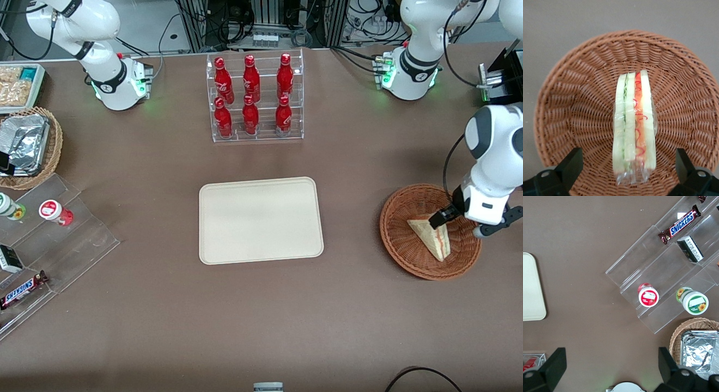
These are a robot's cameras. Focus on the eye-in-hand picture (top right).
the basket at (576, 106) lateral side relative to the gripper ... left
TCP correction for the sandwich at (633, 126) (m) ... right by 0.002 / up by 0.016
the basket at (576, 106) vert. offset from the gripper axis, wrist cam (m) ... up by 0.022
